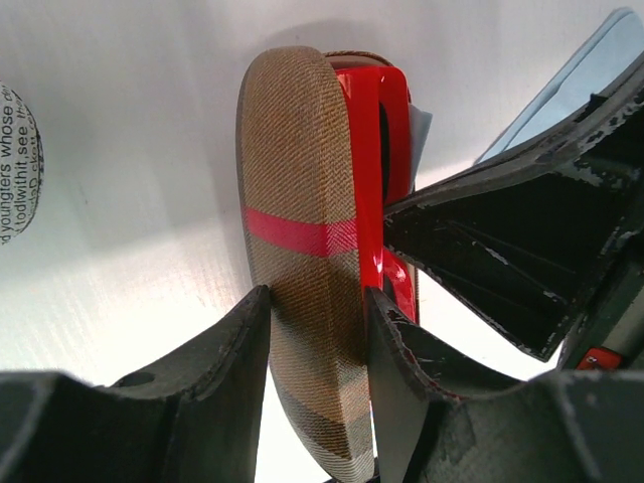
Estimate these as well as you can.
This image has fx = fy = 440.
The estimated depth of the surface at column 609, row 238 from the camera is 4.3 inches.
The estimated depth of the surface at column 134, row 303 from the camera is 7.2 inches.
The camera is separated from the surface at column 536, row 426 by 1.4 inches.
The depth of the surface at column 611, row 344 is 4.5 inches.
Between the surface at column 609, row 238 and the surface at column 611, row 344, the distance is 1.1 inches.
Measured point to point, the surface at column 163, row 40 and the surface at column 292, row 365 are 5.0 inches apart.
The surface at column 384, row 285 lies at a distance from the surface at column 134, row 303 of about 4.2 inches.
